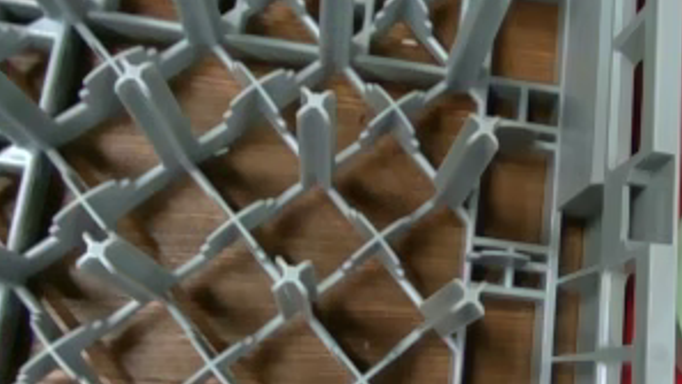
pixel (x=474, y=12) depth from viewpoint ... 256 mm
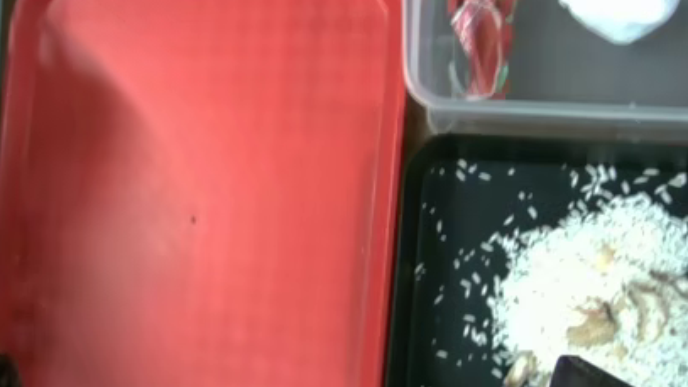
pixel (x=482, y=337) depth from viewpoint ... 342 mm
